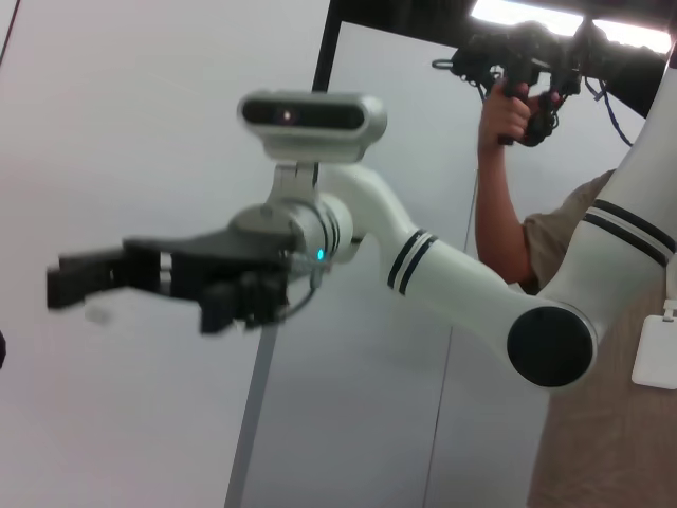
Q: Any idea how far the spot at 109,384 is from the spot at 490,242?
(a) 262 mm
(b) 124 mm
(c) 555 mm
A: c
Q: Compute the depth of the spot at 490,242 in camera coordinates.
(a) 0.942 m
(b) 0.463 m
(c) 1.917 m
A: a
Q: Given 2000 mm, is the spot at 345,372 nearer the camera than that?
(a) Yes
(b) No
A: a
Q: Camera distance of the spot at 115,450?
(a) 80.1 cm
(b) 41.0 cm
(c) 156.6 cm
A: a
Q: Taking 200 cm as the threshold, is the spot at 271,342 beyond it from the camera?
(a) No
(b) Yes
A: a
